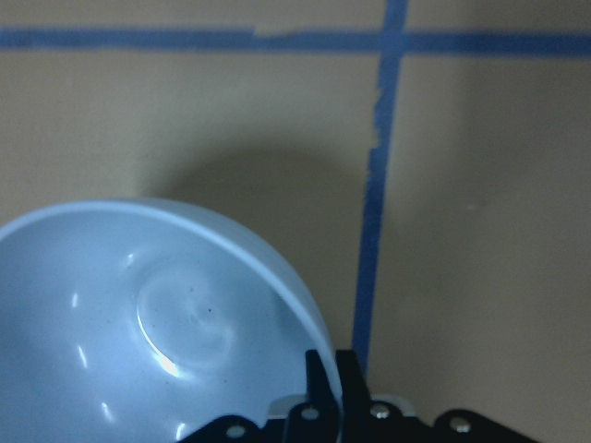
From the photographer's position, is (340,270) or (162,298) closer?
(162,298)

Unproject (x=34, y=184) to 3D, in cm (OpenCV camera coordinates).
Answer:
(-13.9, -1.9, 22.4)

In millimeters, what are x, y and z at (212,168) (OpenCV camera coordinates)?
(-43, -26, 213)

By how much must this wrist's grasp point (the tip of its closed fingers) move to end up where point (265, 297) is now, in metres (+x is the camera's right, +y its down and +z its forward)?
(-0.027, -0.025, 0.026)

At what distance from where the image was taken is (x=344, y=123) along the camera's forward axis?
0.659 ft

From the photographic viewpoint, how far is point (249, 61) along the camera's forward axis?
0.199 m

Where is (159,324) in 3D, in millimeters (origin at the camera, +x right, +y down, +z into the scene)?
(-65, 48, 197)

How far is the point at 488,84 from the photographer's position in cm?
19.2

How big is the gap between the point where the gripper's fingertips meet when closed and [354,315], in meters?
0.064

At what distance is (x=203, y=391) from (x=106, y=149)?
128 millimetres

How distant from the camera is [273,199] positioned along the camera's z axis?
0.698 feet

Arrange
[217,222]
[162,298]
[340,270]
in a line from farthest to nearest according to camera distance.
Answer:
[340,270] > [162,298] > [217,222]

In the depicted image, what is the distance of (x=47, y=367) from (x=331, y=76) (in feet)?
0.575

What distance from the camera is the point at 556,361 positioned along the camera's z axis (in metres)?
0.217

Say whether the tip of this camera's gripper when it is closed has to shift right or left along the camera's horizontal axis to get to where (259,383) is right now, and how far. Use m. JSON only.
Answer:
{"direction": "left", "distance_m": 0.030}

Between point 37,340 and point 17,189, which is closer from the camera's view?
point 37,340

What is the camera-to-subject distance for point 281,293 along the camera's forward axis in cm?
14.6

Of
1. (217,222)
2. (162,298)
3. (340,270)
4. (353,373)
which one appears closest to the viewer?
(353,373)

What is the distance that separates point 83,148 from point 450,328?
208mm

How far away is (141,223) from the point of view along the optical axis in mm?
167

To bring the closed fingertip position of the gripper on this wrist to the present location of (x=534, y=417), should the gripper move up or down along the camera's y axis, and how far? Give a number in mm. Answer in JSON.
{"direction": "down", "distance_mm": 47}

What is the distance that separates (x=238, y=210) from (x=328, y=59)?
3.32 inches

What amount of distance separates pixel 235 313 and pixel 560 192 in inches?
6.29

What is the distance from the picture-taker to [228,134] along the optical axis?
0.682 ft

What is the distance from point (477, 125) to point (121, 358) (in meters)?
0.193

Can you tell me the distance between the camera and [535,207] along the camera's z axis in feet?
0.659
